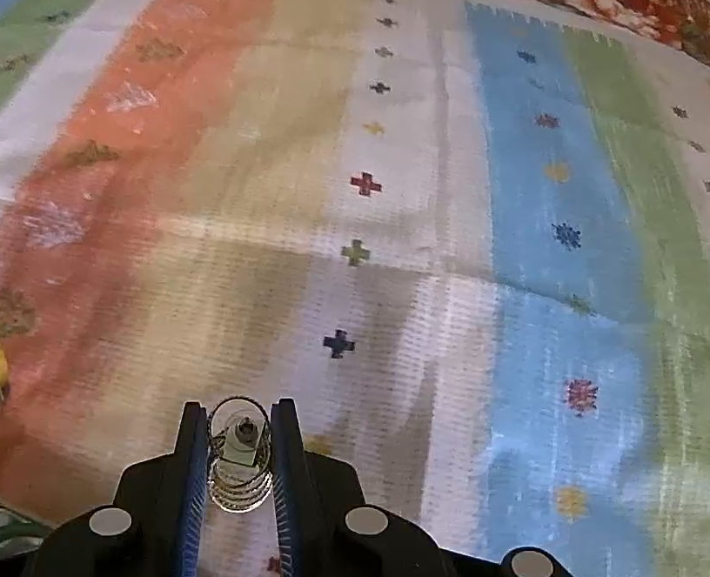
[INFO] nearer the camera, point 198,379 or the metal trinket at pixel 240,465: the metal trinket at pixel 240,465
[INFO] nearer the camera, point 308,133 or point 589,365: point 589,365
[INFO] nearer the camera, point 647,232 or point 233,288: point 233,288
[INFO] measured depth of point 672,299: 329 millimetres
[INFO] point 246,262 z distance from camera: 297 millimetres
[INFO] spatial distance point 233,288 to the metal trinket at pixel 240,465: 184 millimetres
